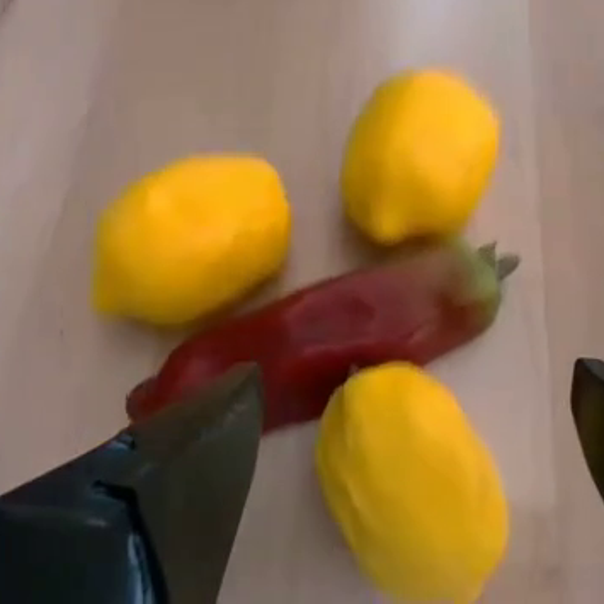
Prompt: Looking at a transparency of this image from its reverse side, is the dark red chili near (x=402, y=308) to the right or left?
A: right
B: left
Response: B

Prompt: If a marble started at the dark red chili near (x=402, y=308) and rolled straight toward the left edge of the photo, would it cross the photo's centre line?
A: no
B: yes
Response: B

Prompt: When adding a border on one side to centre the yellow lemon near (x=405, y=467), which side is left without a border, right or left?
A: right
B: left
Response: B

